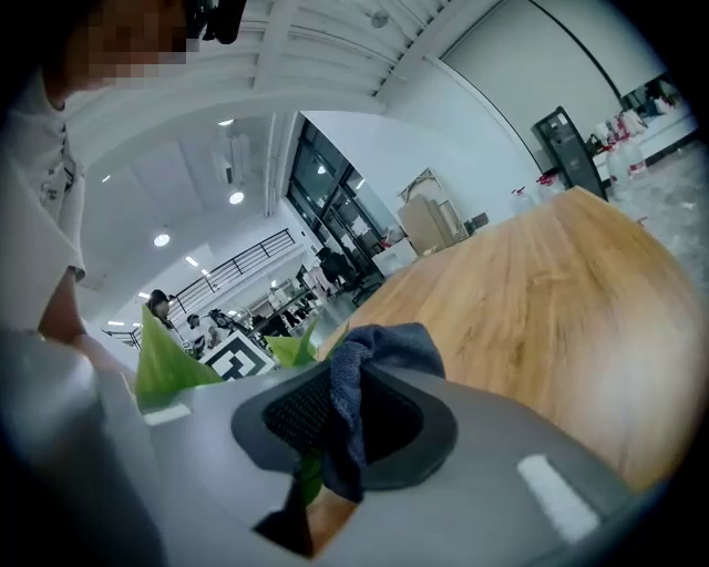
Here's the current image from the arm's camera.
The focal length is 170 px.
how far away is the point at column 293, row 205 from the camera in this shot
Roughly 247.4 inches from the viewpoint.
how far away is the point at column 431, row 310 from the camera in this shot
Roughly 16.1 inches from the viewpoint.
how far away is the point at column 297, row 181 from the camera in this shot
Roughly 213.2 inches from the viewpoint.
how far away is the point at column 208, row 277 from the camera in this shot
Roughly 210.9 inches from the viewpoint.
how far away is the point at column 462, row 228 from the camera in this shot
Roughly 85.5 inches from the viewpoint.
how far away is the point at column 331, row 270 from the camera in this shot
Roughly 116.5 inches from the viewpoint.
